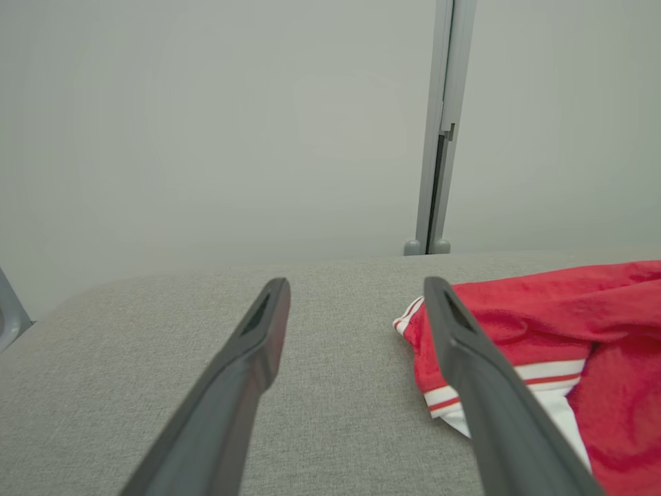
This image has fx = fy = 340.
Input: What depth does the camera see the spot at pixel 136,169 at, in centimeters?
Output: Close to 73 centimeters.
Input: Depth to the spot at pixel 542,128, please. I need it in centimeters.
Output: 70 centimeters, roughly.
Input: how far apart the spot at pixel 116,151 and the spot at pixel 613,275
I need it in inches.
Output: Just about 33 inches.
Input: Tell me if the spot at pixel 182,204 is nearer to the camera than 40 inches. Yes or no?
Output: yes
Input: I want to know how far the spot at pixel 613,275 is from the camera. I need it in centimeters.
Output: The depth is 24 centimeters.
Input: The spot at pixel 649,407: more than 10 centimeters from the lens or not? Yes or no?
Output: yes
